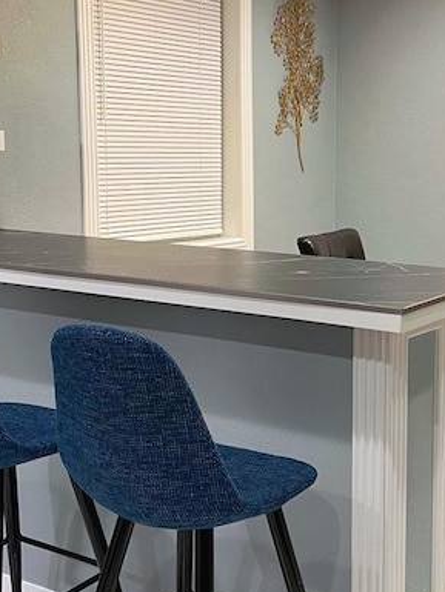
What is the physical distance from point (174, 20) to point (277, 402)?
272 cm

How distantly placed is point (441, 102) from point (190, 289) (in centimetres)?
328

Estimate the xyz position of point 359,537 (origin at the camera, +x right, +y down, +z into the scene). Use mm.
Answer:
(321, 564, 2267)

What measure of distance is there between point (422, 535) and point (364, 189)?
3.35 metres

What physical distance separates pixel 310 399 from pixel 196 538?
481mm

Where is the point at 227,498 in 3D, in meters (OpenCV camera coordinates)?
(0.01, 0.39, 1.88)

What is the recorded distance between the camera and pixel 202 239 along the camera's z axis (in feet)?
16.0

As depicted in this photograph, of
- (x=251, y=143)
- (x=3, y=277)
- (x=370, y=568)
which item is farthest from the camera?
(x=251, y=143)

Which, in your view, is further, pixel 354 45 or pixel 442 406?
pixel 354 45

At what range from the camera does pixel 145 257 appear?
9.41 ft

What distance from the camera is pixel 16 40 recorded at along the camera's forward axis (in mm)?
3718

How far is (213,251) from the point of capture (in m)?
3.00

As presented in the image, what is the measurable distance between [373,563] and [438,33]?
11.8ft

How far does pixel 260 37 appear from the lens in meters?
4.95

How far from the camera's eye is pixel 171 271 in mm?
2542

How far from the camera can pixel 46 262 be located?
272 cm

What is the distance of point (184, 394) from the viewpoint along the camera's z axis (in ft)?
5.97

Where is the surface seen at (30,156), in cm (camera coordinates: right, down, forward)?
(-74, -54, 382)

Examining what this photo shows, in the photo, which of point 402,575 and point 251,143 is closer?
point 402,575

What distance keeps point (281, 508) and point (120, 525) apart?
1.14 ft

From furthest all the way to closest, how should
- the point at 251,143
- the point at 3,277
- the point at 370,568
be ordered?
1. the point at 251,143
2. the point at 3,277
3. the point at 370,568

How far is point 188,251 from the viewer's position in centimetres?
301

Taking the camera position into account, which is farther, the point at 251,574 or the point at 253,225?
the point at 253,225
